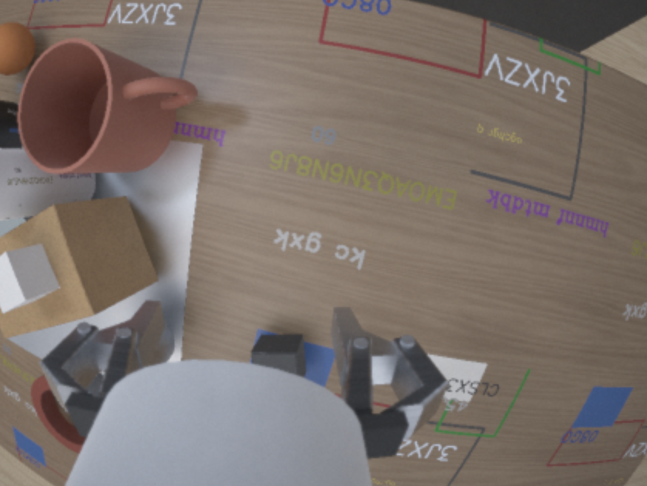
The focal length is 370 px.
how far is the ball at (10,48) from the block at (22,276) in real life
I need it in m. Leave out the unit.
0.231
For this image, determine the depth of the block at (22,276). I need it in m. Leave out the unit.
0.171
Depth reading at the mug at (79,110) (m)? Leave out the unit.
0.246
